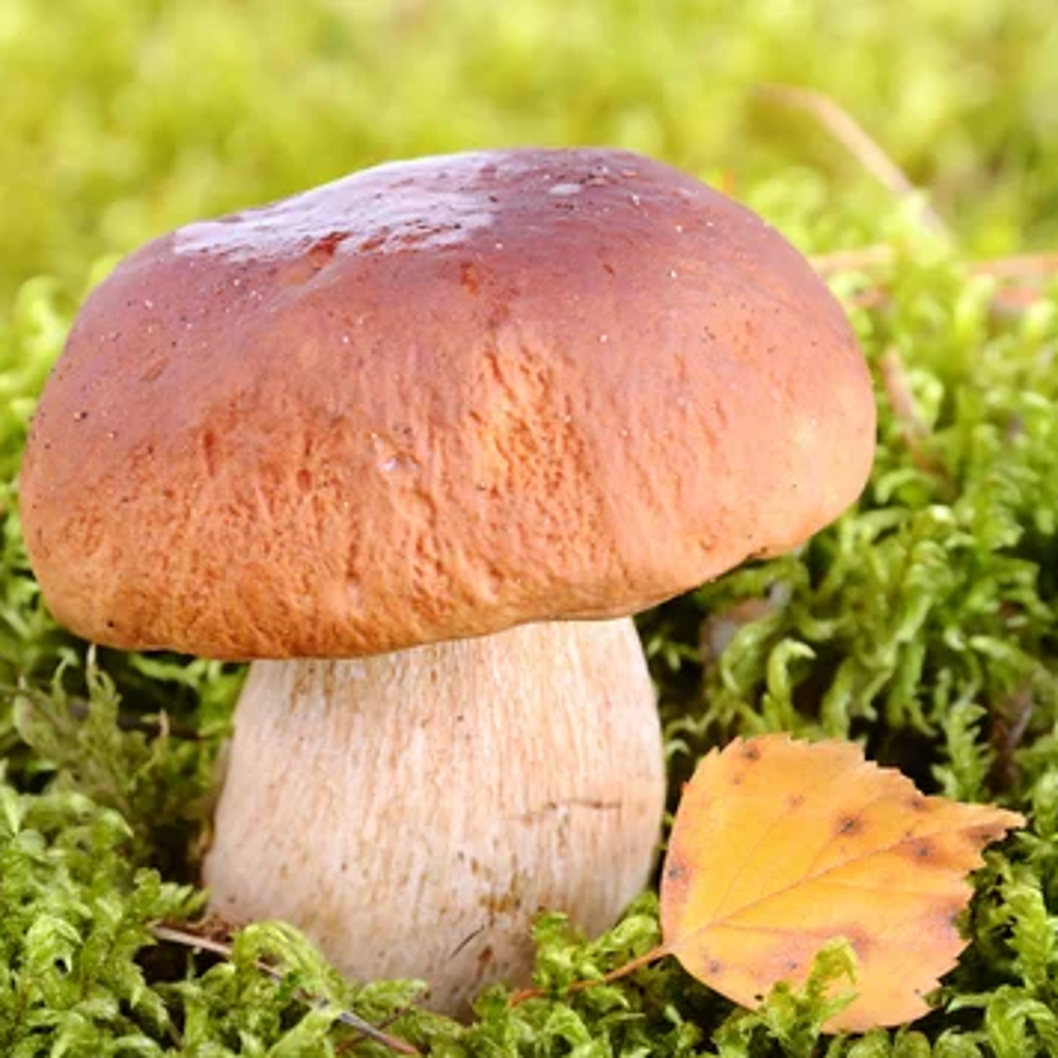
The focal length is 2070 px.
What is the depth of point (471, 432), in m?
0.204
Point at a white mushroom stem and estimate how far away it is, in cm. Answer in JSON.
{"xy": [441, 803], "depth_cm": 24.2}
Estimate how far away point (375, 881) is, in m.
0.244
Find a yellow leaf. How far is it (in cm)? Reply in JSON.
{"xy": [818, 875], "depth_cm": 23.0}
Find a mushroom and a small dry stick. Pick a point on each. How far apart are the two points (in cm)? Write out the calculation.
Mushroom: at (438, 518), depth ≈ 20.3 cm
Small dry stick: at (277, 976), depth ≈ 23.8 cm
Difference across the image ≈ 5.5 cm
Depth difference = 23.8 - 20.3 = 3.5 cm
Distance = √(difference across the image² + depth difference²) = √(5.5² + 3.5²) = 6.5 cm
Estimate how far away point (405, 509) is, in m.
0.203
